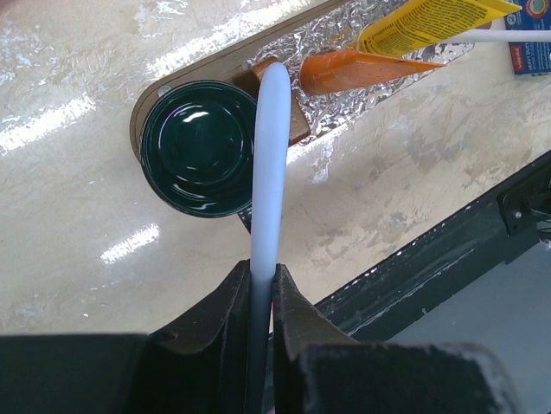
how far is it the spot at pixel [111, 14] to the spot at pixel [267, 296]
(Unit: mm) 278 millimetres
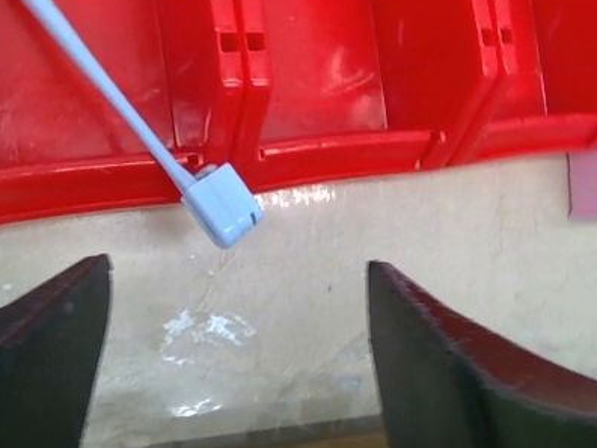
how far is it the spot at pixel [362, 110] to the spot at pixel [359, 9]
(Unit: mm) 57 millimetres
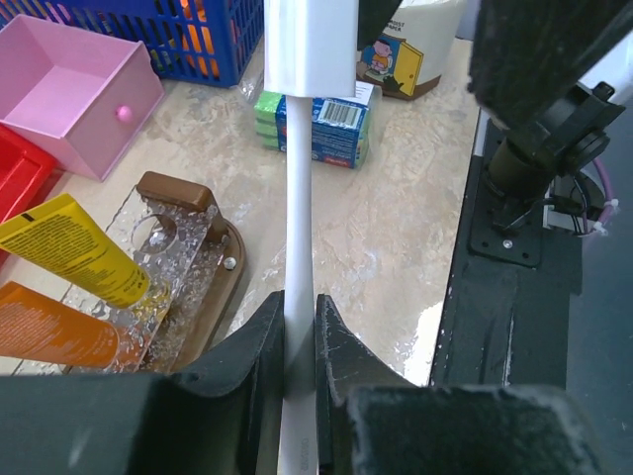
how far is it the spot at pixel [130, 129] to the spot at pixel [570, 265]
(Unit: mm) 509 millimetres
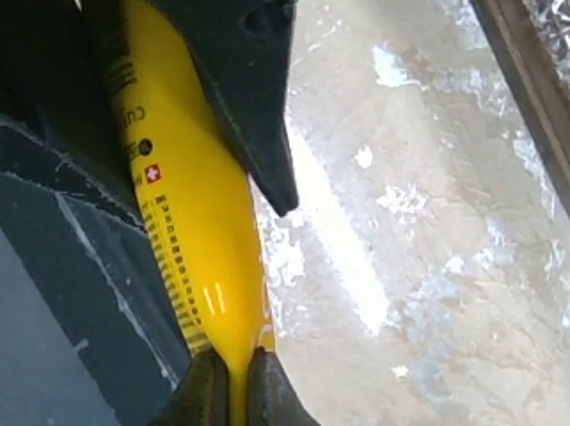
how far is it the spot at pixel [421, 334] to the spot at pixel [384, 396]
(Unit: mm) 46 millimetres
